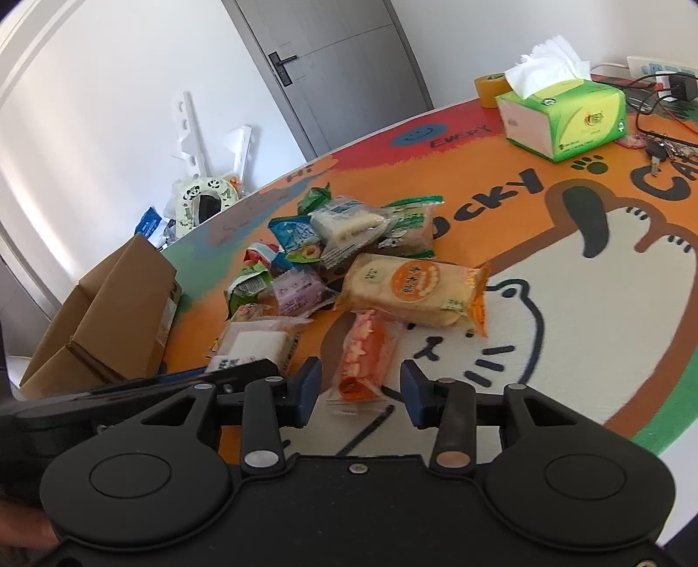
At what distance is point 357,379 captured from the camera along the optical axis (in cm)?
16.0

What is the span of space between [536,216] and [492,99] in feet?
1.153

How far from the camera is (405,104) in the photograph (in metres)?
1.764

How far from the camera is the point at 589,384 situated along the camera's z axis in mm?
123

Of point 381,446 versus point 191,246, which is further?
point 191,246

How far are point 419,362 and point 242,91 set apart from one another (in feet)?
6.314

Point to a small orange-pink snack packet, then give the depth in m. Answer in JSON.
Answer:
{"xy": [364, 358], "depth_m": 0.162}

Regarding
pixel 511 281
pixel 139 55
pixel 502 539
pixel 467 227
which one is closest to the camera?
pixel 502 539

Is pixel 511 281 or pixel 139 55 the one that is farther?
pixel 139 55

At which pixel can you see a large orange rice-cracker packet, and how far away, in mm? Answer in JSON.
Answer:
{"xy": [415, 288], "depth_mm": 185}

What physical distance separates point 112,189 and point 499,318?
2382mm

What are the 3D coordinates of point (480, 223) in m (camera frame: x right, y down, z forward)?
(0.096, -0.051, 0.245)

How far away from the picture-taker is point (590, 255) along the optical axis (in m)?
0.174

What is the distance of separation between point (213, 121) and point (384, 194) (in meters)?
1.761

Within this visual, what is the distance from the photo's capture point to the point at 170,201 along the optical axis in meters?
1.564

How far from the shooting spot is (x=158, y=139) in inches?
61.78

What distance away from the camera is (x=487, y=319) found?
7.00 inches

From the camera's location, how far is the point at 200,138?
1.625 m

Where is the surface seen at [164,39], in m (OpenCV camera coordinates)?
(-1.126, -1.440, 1.210)
